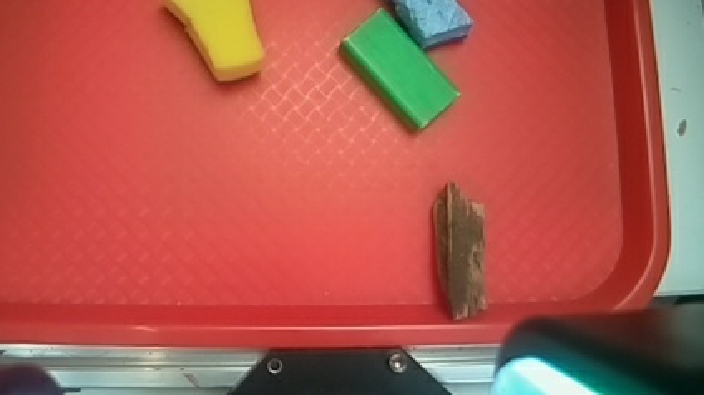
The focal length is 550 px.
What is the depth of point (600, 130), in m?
0.295
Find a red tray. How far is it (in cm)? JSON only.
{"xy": [273, 219], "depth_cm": 28.4}
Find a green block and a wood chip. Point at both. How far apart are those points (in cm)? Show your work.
Green block: at (399, 68), depth ≈ 27.8 cm
Wood chip: at (460, 251), depth ≈ 26.9 cm
Offset in the image plane ≈ 9.6 cm
Depth offset = 27.8 - 26.9 = 0.9 cm
Straight-line distance = sqrt(offset in the image plane^2 + depth offset^2) = sqrt(9.6^2 + 0.9^2) = 9.6 cm
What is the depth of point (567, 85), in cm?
29.6
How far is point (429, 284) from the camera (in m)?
0.283
